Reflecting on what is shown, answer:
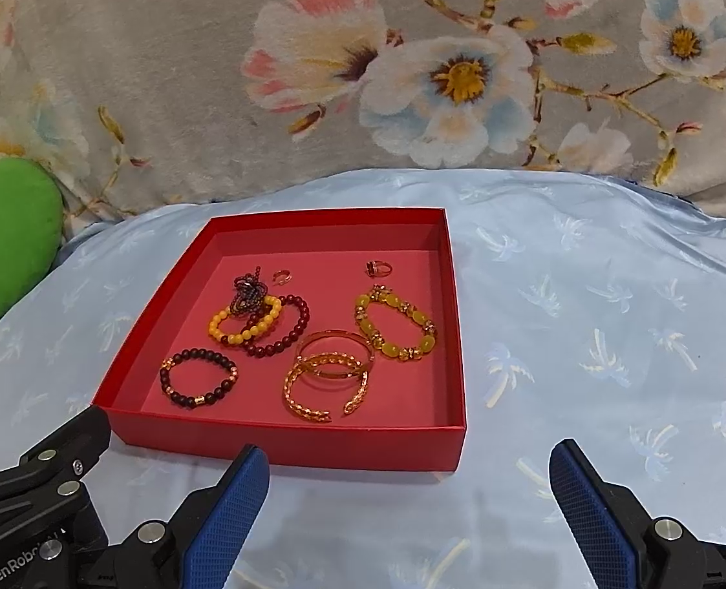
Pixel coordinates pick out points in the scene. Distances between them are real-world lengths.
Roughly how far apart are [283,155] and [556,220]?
35.7cm

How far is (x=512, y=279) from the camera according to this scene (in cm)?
35.1

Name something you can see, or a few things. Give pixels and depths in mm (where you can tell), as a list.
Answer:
- yellow bead bracelet (397, 323)
- dark bead bracelet (198, 376)
- shallow red box (292, 447): 207 mm
- blue cloth (667, 361): 258 mm

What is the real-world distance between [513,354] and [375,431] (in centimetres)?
14.2

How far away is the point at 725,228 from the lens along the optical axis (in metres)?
0.401

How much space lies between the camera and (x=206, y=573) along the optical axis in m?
0.065

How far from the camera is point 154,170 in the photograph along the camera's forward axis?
0.518 metres

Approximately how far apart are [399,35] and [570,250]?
0.309 meters

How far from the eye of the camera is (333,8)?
365mm

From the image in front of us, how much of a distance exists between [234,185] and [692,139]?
673 mm

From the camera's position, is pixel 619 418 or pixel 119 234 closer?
pixel 619 418

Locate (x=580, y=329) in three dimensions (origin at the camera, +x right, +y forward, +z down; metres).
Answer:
(0.178, 0.295, 0.026)

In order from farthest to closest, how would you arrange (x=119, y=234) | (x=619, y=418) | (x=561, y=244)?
(x=119, y=234)
(x=561, y=244)
(x=619, y=418)

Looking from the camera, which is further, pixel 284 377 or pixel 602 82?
pixel 602 82

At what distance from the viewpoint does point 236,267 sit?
402 mm

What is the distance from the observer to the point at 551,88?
1.373ft

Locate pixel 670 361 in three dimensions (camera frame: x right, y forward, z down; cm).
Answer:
(25.3, 25.7, 4.9)

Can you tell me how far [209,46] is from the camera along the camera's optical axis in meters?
0.393
